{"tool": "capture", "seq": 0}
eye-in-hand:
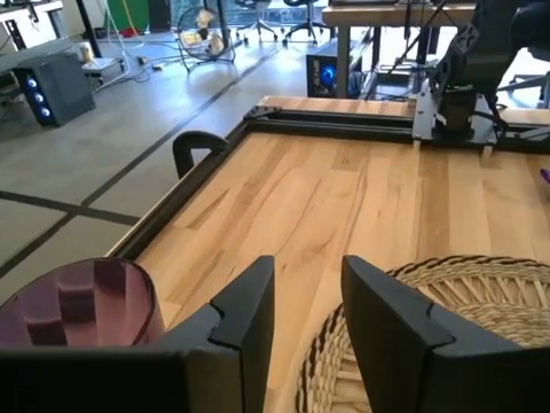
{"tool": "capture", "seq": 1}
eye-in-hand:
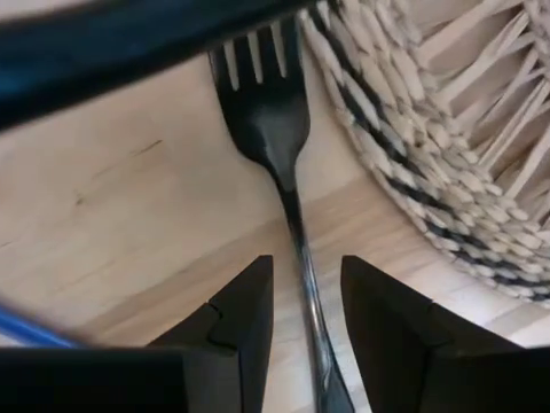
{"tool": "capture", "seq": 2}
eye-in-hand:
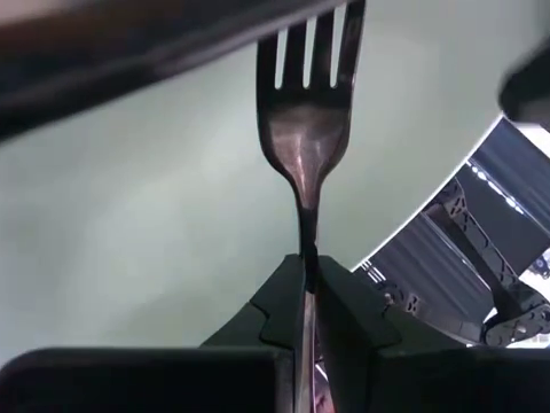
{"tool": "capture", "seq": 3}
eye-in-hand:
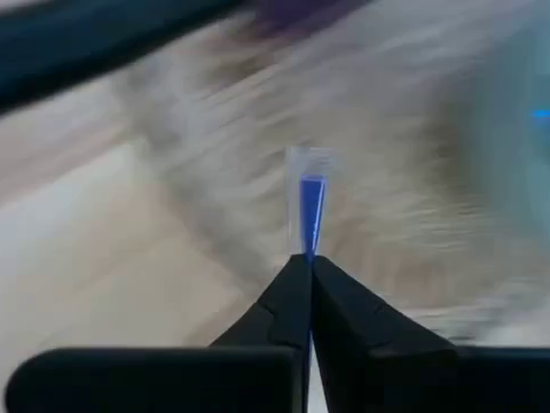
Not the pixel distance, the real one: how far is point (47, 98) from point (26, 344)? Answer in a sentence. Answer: The direct distance between point (47, 98) and point (26, 344) works out to 9.8 centimeters.
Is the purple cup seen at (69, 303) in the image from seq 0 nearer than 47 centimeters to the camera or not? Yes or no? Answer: Yes.
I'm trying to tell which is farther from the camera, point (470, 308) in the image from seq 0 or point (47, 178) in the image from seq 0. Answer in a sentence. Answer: Of point (470, 308) in the image from seq 0 and point (47, 178) in the image from seq 0, the one sitting further away is point (47, 178) in the image from seq 0.
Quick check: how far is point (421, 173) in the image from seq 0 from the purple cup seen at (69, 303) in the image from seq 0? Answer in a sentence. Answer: Going straight from point (421, 173) in the image from seq 0 to the purple cup seen at (69, 303) in the image from seq 0 covers 50.0 centimeters.
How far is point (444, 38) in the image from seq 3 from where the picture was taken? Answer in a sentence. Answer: Seen from the camera, point (444, 38) in the image from seq 3 lies at a depth of 22.2 centimeters.
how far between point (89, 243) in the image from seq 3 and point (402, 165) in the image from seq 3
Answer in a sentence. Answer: A straight line from point (89, 243) in the image from seq 3 to point (402, 165) in the image from seq 3 would be 16.7 centimeters long.
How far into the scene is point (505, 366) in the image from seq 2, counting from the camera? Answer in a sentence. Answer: From where the picture was taken, point (505, 366) in the image from seq 2 is about 3.5 centimeters away.
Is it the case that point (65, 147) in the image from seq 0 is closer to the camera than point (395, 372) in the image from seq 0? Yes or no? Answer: No.
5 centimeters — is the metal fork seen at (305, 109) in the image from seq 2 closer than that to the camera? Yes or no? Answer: No.
